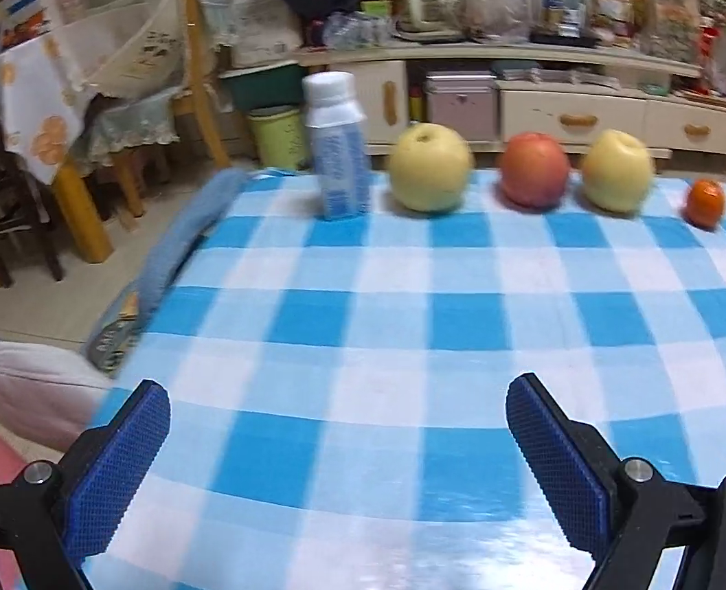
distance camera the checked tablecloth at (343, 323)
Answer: 11.7 inches
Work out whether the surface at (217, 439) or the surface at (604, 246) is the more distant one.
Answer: the surface at (604, 246)
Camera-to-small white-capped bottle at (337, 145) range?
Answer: 13.8 inches
